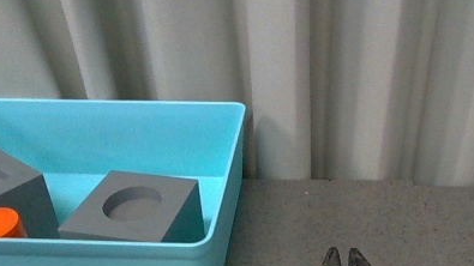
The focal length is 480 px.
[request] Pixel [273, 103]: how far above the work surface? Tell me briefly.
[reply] Relative to the work surface, the height of pixel [273, 103] is 10.2cm.
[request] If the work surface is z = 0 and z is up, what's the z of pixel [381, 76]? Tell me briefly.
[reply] Pixel [381, 76] is 13.7cm above the work surface.
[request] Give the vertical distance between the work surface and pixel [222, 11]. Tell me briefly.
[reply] Pixel [222, 11] is 19.9cm above the work surface.
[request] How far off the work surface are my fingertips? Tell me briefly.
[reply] The tool tip's height over the work surface is 26.5cm.
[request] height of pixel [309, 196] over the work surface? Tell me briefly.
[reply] Pixel [309, 196] is 0.0cm above the work surface.
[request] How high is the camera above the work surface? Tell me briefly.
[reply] The camera is 33.6cm above the work surface.
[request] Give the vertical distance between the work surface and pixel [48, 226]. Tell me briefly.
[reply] Relative to the work surface, the height of pixel [48, 226] is 2.5cm.
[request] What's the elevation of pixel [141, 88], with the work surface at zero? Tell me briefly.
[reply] Measured up from the work surface, pixel [141, 88] is at 10.1cm.
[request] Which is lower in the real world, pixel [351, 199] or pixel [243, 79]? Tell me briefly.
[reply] The one that's lower is pixel [351, 199].
